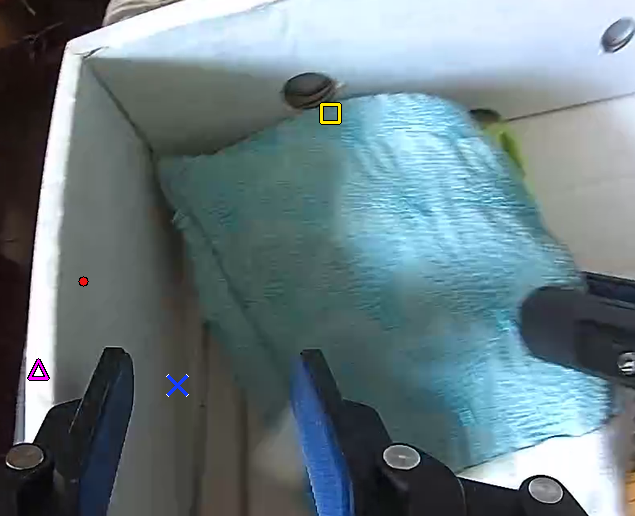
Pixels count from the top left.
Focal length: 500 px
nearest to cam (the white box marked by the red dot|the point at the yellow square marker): The white box marked by the red dot.
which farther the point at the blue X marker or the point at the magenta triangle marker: The point at the blue X marker.
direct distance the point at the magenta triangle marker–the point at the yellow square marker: 5 inches.
